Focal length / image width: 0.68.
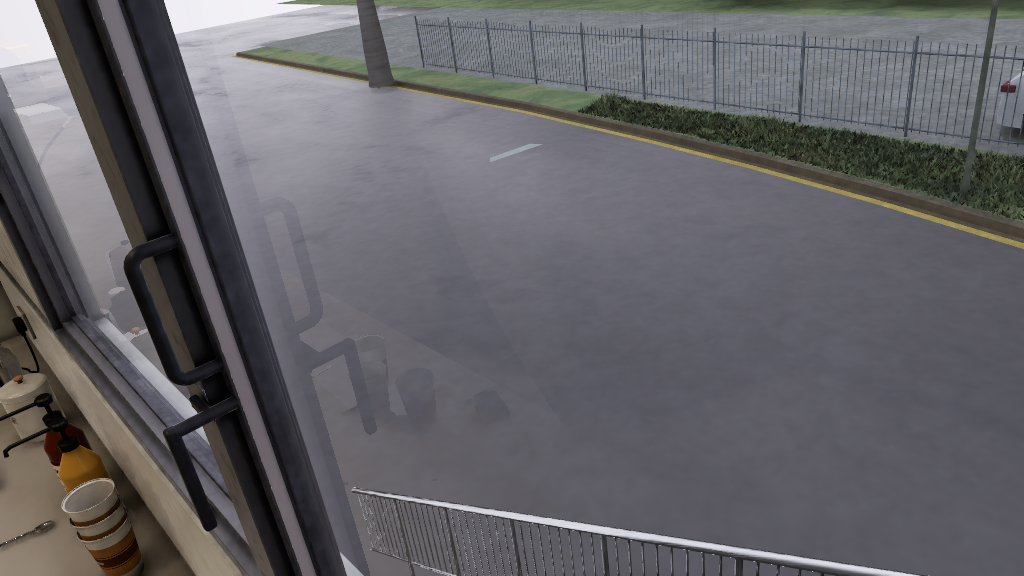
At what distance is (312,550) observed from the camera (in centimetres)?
75.7

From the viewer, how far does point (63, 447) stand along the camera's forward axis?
4.668 feet

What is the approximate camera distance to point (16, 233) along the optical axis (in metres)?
1.495

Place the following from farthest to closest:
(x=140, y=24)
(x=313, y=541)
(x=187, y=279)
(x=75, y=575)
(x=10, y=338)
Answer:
(x=10, y=338) > (x=75, y=575) > (x=313, y=541) > (x=187, y=279) > (x=140, y=24)

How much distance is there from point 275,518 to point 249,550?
9.47 inches

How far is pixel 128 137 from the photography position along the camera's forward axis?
55.8cm

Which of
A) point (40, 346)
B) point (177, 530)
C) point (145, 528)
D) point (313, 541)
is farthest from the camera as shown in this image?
point (40, 346)

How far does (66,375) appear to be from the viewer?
1804 millimetres

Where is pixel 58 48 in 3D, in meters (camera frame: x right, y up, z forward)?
(-0.343, 0.181, 0.552)

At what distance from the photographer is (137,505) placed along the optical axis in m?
1.564

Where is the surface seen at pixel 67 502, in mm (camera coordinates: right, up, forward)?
(-795, -384, 1305)

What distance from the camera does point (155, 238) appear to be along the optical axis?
1.938 feet

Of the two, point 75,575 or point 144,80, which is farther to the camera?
point 75,575

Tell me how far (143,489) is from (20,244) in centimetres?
56.6

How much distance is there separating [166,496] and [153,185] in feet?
2.650

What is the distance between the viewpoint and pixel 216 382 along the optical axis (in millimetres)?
659

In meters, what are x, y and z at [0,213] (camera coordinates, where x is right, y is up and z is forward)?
(-1.028, 0.150, 1.467)

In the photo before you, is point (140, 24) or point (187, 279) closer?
point (140, 24)

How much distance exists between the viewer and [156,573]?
1383 mm

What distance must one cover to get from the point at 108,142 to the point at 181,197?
0.064m

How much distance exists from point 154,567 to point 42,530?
330mm

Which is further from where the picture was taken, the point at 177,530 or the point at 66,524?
the point at 66,524

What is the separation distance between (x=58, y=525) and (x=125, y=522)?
13.10 inches
